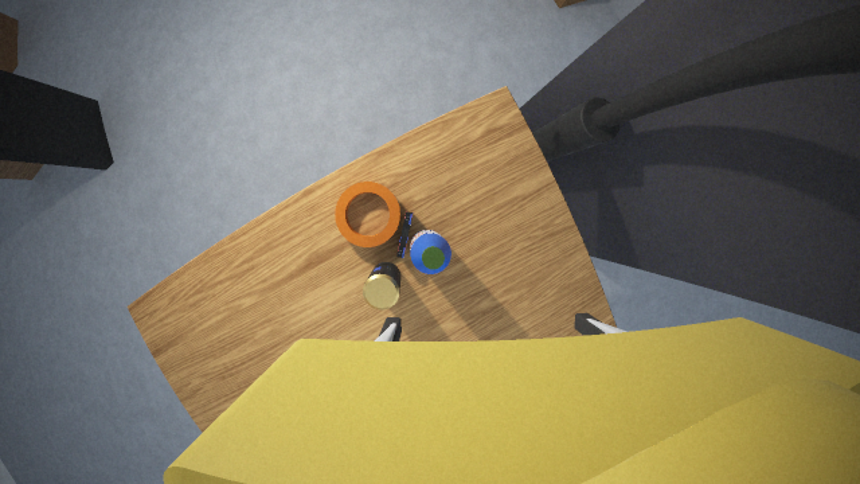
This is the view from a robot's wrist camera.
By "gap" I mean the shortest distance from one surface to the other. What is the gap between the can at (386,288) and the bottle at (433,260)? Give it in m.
0.03
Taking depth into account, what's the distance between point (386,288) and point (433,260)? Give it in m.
0.08
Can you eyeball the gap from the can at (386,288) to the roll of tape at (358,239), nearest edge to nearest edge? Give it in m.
0.03
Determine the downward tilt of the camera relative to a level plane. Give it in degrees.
84
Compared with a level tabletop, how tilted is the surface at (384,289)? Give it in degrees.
0
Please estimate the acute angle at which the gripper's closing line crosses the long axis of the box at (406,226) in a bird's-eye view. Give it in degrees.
78
